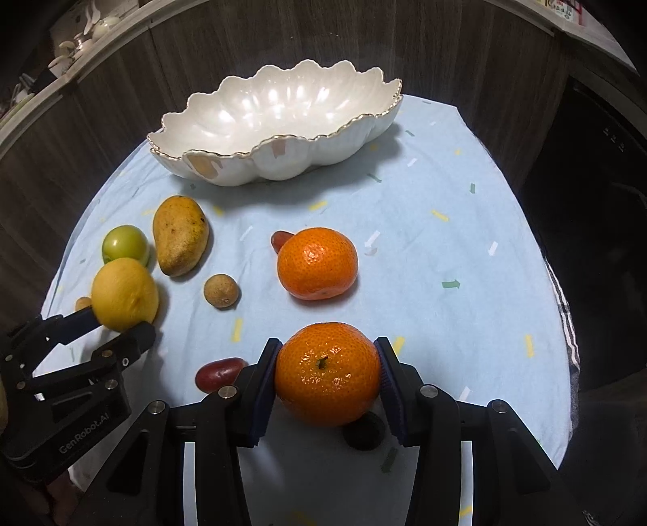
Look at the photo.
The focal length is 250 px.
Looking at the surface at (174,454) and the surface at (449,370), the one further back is the surface at (449,370).
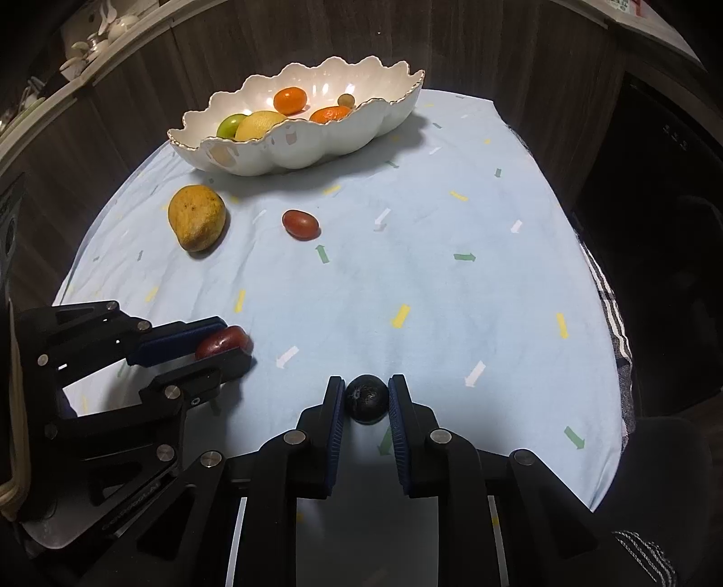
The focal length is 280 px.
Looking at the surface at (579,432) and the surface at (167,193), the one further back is the surface at (167,193).
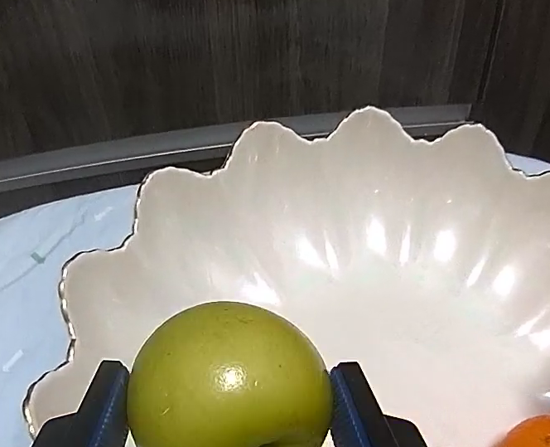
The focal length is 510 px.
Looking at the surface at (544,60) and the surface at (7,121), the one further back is the surface at (544,60).
